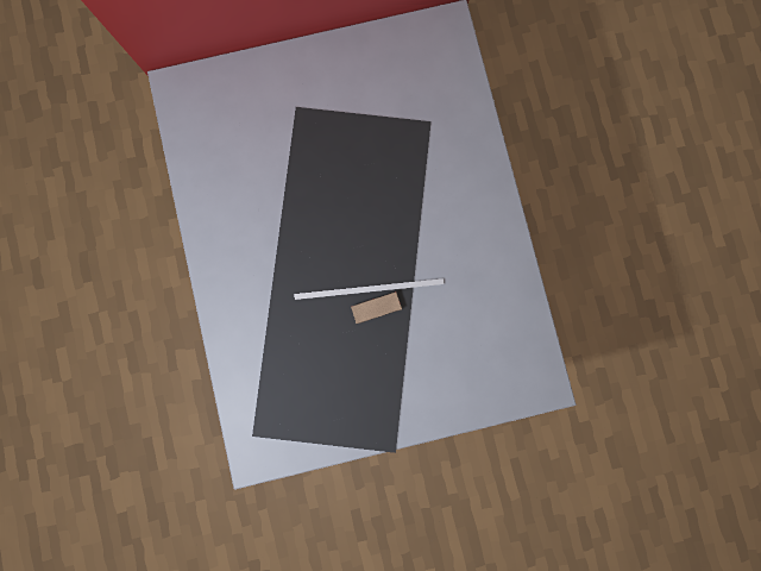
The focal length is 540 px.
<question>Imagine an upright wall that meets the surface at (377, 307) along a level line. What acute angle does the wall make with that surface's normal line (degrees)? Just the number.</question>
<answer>0</answer>
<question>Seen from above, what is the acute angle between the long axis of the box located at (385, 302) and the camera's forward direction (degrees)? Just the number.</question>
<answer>70</answer>
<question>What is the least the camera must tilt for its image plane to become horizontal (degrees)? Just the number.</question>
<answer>6</answer>
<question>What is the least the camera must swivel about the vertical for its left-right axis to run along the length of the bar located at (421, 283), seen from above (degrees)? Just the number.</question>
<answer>6</answer>
